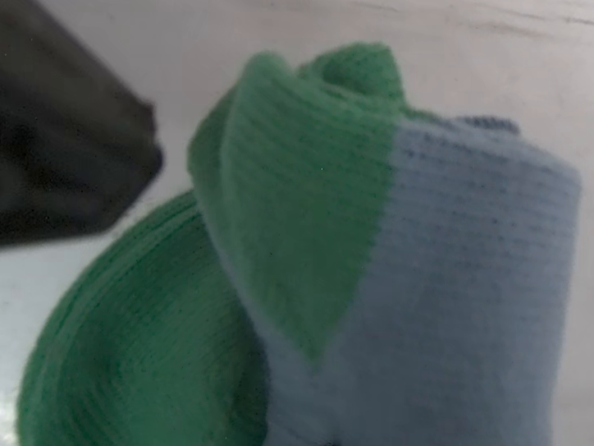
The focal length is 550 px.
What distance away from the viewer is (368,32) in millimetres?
132

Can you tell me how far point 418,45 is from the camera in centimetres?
13.3

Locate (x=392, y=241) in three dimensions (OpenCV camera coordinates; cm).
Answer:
(1.2, 0.2, 6.8)

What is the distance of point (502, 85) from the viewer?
136 mm

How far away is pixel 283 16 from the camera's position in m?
0.13

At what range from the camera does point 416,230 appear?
0.07 m

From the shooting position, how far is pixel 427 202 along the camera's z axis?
6.5cm

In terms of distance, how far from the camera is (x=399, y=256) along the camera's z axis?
6.8 centimetres

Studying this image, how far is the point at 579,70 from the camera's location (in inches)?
5.42

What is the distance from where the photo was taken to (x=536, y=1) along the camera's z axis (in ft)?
0.44
